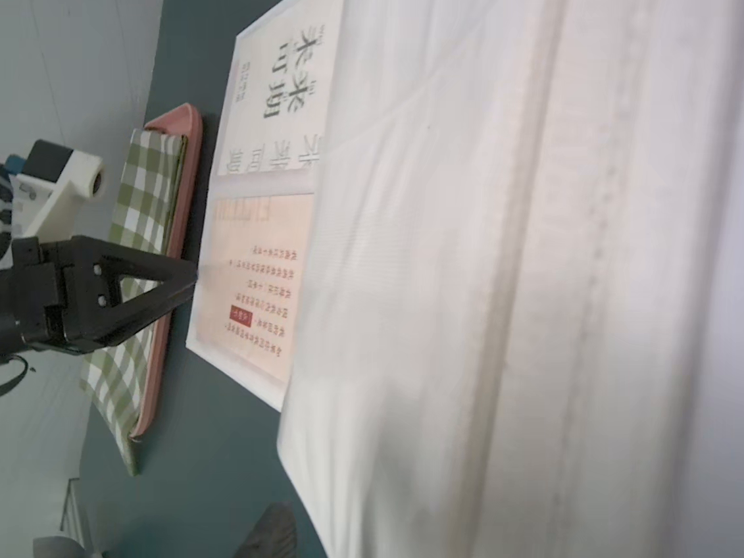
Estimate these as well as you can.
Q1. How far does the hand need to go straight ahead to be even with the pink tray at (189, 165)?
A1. Estimated 13.3 in.

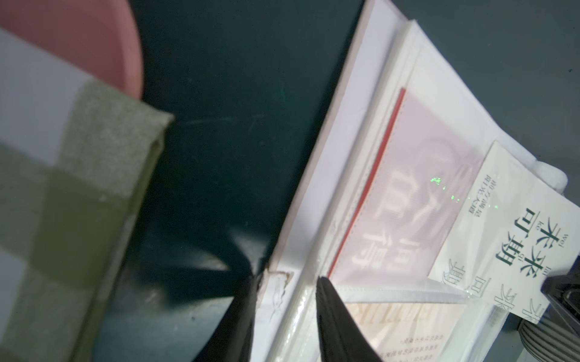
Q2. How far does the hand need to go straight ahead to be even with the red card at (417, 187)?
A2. Estimated 1.4 in.

